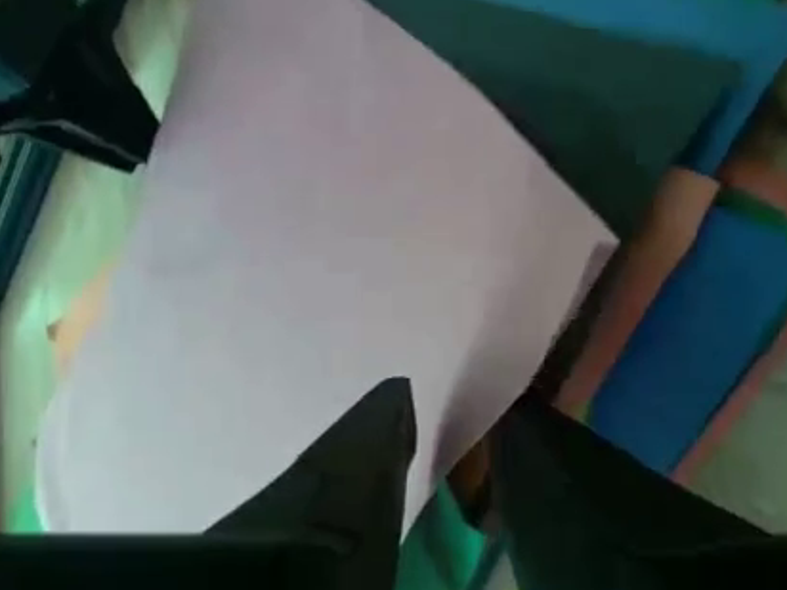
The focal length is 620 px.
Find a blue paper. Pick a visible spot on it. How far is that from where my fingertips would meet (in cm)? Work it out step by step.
Where the fingertips would meet: at (453, 407), depth ≈ 11.0 cm
Blue paper: at (724, 300), depth ≈ 10.3 cm
Ahead = object depth - fingertip depth = 10.3 - 11.0 = -0.7 cm
Right of the fingertips ≈ 4.5 cm
Down from the fingertips ≈ -1.9 cm
Total distance = sqrt(ahead^2 + right^2 + down^2) = sqrt((-0.7)^2 + 4.5^2 + (-1.9)^2) = 4.9 cm
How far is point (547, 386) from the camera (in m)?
0.122
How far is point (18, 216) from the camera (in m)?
0.488
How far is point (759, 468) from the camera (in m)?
0.099
